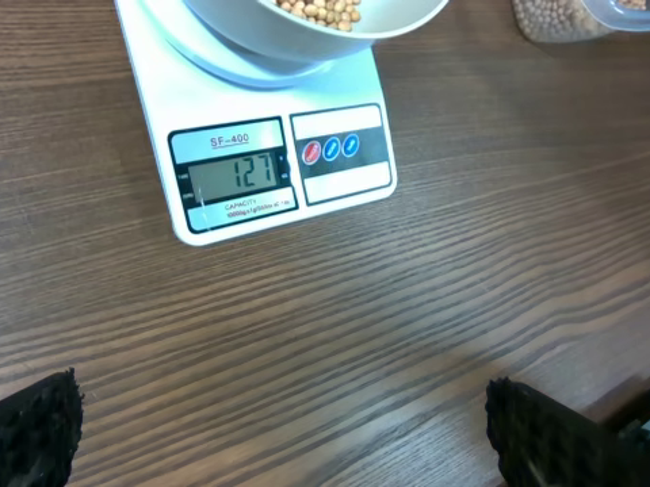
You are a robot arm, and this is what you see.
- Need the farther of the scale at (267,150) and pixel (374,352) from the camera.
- pixel (374,352)
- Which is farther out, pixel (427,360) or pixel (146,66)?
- pixel (427,360)
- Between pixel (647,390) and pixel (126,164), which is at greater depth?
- pixel (647,390)
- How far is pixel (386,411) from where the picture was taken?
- 11.8 inches
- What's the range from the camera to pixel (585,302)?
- 16.2 inches
